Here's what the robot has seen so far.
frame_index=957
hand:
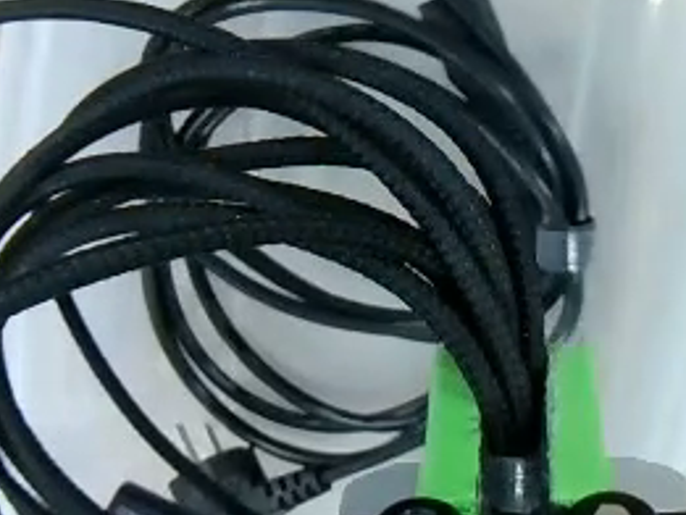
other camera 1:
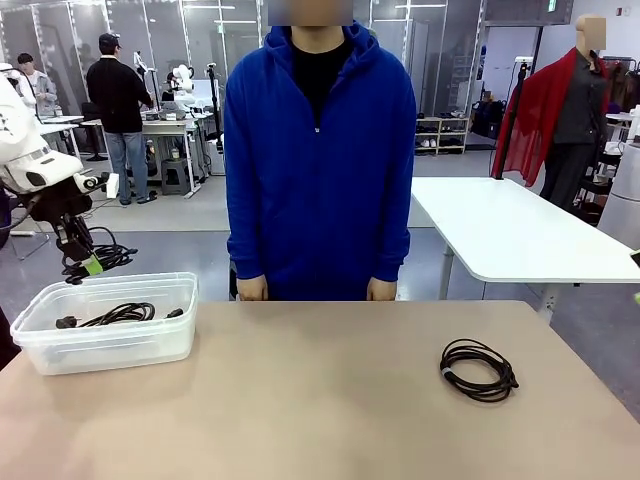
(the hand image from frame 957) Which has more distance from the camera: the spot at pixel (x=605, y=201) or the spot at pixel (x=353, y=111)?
The spot at pixel (x=605, y=201)
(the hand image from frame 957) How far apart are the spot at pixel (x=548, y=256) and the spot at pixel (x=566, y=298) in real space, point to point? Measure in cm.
Roughly 1.9 centimeters
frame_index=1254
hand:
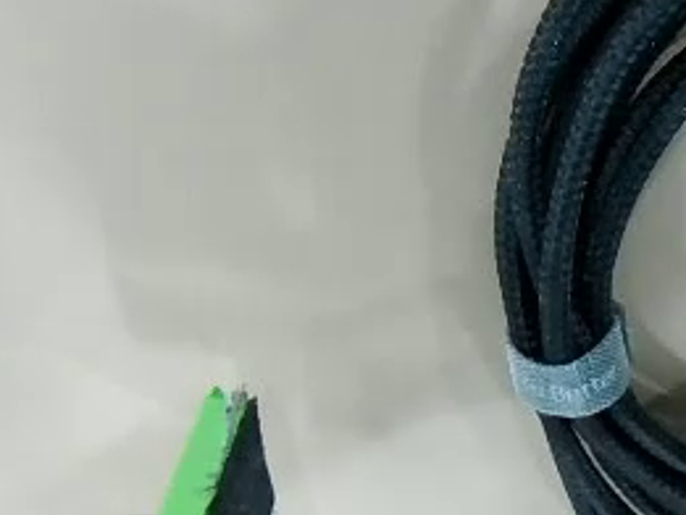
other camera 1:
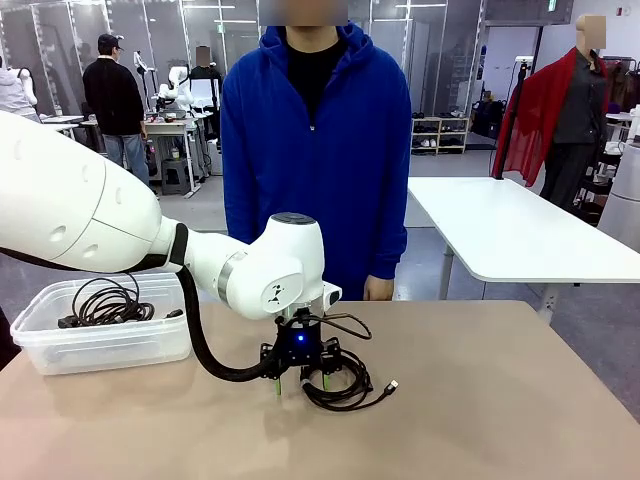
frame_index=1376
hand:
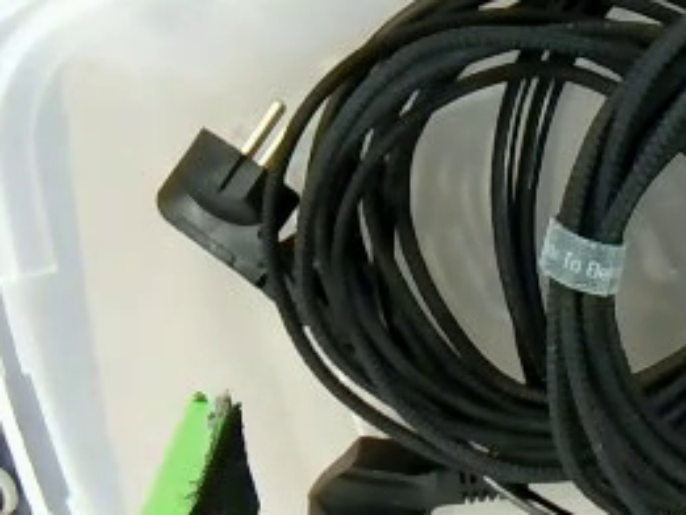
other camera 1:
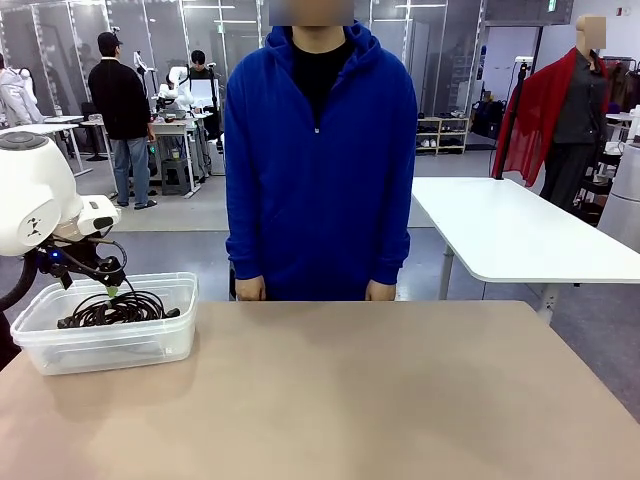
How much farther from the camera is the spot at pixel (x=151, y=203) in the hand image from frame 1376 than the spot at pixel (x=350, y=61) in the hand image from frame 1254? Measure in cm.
16.0 centimeters
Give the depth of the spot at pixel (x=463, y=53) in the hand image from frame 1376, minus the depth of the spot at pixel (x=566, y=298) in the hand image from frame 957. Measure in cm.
-10.4 centimeters
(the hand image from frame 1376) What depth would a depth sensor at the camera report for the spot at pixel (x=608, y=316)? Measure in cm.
Roughly 17.9 centimeters
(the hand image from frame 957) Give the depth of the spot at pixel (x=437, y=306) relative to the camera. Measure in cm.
Roughly 13.7 centimeters
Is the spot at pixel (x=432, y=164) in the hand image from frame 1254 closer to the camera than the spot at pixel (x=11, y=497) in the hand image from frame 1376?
Yes
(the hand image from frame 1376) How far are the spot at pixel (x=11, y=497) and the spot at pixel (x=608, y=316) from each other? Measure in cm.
Roughly 150.5 centimeters
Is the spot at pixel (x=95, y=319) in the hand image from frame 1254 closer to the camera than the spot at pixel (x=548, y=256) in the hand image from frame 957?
Yes
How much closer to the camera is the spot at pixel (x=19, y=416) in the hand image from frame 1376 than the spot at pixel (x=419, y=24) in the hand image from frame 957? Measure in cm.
7.7 centimeters
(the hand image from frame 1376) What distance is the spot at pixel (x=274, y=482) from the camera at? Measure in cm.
Roughly 31.1 centimeters
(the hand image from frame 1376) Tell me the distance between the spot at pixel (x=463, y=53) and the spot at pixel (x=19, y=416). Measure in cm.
Roughly 13.6 centimeters
